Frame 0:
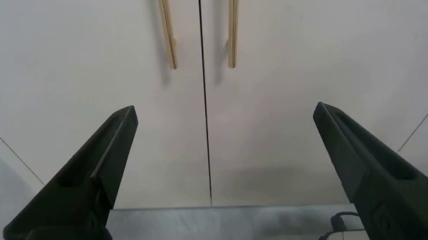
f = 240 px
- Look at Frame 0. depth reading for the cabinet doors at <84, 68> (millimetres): 335
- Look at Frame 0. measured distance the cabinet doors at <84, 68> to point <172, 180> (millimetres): 316
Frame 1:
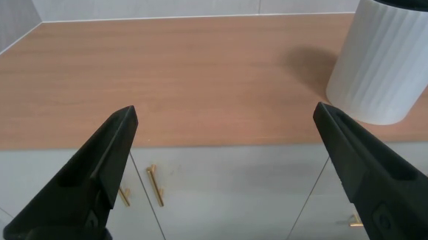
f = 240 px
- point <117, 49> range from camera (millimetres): 651
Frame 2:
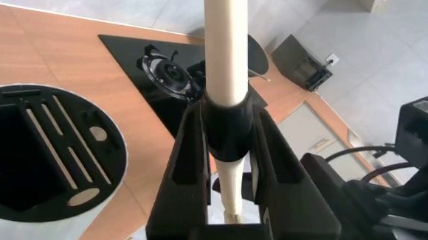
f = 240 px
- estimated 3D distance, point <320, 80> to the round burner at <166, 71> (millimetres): 1277
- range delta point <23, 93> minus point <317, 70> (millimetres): -1370
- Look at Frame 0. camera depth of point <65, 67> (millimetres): 331
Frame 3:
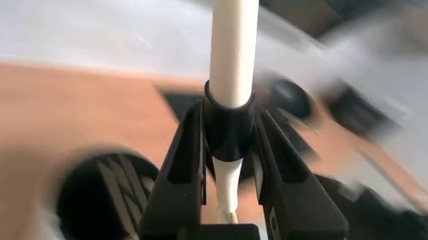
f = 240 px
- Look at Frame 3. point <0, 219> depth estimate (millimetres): 348
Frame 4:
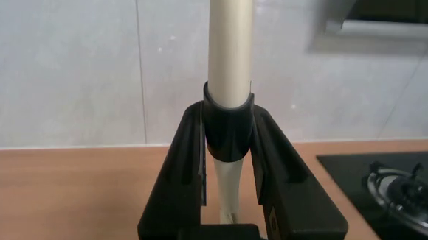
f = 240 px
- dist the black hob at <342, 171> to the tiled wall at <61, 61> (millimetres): 799
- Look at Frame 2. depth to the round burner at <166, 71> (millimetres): 728
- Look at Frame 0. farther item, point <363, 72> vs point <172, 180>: point <172, 180>
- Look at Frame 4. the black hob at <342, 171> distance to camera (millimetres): 706
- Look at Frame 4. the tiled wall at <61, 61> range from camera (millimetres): 535
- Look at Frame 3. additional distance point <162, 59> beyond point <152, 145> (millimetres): 152
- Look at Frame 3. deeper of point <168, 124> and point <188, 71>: point <188, 71>
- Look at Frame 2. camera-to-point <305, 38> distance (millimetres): 1737
